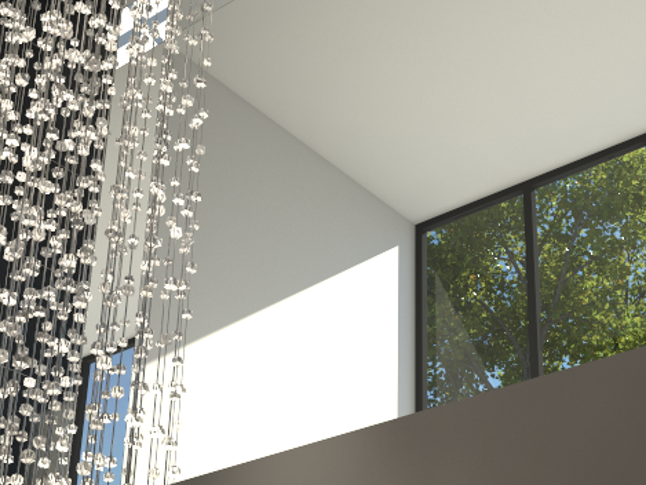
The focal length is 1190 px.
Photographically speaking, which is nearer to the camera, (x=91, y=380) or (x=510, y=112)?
(x=91, y=380)

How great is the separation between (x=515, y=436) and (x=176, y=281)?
1313mm

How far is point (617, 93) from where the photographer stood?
7.01 meters

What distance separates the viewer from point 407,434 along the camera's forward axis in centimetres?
447

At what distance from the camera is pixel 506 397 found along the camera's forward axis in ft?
13.9

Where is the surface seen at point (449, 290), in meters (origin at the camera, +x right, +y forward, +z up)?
(0.84, 7.86, -0.32)

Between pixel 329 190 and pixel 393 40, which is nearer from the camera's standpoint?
pixel 393 40

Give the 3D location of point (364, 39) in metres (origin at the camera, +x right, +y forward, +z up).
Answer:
(0.23, 6.73, 1.08)

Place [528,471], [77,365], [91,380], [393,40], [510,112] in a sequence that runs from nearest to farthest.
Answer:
1. [528,471]
2. [77,365]
3. [91,380]
4. [393,40]
5. [510,112]

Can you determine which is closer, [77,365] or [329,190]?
[77,365]

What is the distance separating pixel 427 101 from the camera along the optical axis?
7.15m

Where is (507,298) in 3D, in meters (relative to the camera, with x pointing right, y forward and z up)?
(1.17, 7.50, -0.35)

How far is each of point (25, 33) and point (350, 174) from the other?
13.5 feet

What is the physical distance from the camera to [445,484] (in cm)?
425

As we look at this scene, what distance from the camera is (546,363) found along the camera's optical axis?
23.2 feet

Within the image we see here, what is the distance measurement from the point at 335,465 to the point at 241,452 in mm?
1625

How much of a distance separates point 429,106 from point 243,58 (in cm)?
112

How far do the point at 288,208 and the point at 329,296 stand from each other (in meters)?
0.58

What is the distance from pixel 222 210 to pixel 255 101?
32.6 inches

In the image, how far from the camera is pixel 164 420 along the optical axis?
5.84 m

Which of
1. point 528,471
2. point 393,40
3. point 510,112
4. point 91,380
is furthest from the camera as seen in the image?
point 510,112

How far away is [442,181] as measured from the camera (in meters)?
7.84

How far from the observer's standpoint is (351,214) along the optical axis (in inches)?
304
